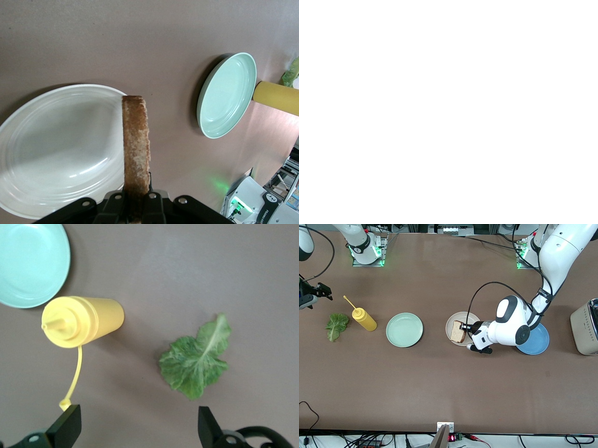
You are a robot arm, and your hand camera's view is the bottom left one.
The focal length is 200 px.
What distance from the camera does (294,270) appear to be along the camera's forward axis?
34.3cm

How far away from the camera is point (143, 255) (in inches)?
14.62

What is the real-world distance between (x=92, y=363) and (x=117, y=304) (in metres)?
0.139

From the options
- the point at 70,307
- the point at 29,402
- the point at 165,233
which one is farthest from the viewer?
the point at 29,402

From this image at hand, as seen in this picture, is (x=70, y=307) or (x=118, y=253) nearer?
(x=70, y=307)

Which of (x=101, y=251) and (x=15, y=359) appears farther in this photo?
(x=15, y=359)

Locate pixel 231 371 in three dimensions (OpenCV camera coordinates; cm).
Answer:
(16.1, 7.0, 38.7)

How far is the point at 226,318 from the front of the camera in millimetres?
372

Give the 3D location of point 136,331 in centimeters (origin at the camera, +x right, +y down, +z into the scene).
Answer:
(-2.5, -0.9, 39.7)

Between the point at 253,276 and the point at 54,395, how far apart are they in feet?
1.548

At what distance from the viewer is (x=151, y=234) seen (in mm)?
364

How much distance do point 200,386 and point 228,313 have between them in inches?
5.84

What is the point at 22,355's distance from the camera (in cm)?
43.9

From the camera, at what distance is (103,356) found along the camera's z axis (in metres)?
0.414

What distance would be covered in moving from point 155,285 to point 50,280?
20.6 cm

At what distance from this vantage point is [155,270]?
1.224 feet

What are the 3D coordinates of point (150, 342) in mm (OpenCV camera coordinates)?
(2, 13, 397)

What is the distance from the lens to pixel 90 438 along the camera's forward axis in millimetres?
450

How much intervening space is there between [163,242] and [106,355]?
244mm

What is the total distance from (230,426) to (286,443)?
0.337 meters

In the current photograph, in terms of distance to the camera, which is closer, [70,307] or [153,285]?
[70,307]

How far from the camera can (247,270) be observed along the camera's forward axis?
35.3 cm

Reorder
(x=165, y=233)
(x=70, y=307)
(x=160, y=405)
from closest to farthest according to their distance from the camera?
(x=70, y=307) < (x=165, y=233) < (x=160, y=405)
